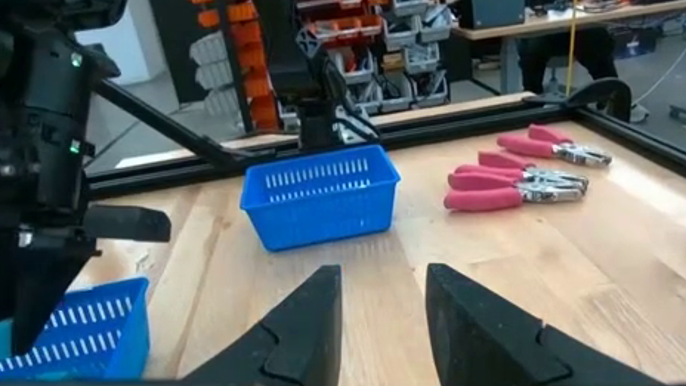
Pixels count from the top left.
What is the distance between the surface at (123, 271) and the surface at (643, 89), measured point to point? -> 363.2 centimetres
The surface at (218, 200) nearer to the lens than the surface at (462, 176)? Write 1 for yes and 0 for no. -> 0
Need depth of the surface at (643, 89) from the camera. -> 323.3 centimetres
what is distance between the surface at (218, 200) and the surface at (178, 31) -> 338.0 centimetres
